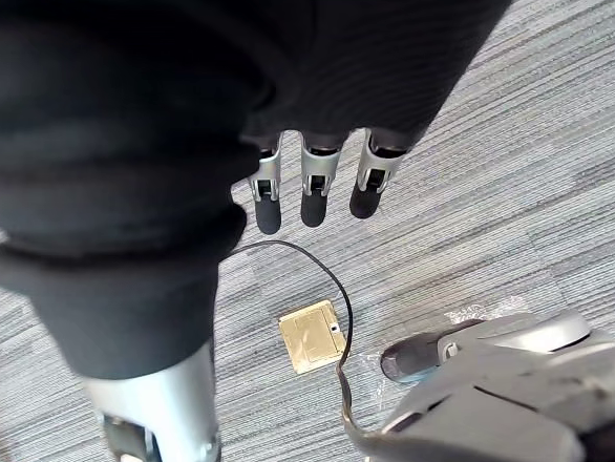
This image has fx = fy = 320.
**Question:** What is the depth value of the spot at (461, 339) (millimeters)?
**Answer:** 369 millimeters

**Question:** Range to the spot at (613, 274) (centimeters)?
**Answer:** 51.6 centimeters

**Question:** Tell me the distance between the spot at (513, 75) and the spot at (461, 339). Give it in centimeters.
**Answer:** 49.8 centimeters

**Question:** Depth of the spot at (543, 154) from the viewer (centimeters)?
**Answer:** 56.0 centimeters

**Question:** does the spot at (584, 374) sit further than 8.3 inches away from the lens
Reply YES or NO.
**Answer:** NO

